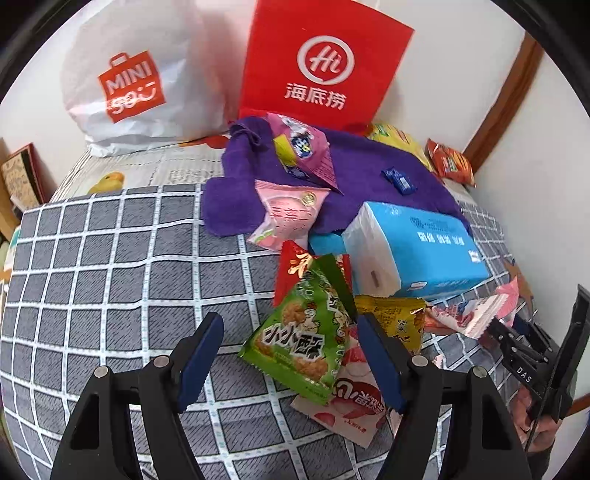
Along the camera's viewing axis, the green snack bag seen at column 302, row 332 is 123 millimeters out.
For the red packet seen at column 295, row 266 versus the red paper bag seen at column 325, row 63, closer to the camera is the red packet.
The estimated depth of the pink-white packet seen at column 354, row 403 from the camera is 121 millimeters.
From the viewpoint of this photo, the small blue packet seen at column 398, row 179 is 317 millimeters away.
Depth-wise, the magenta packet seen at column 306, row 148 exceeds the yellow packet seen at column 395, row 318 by 90 millimeters.
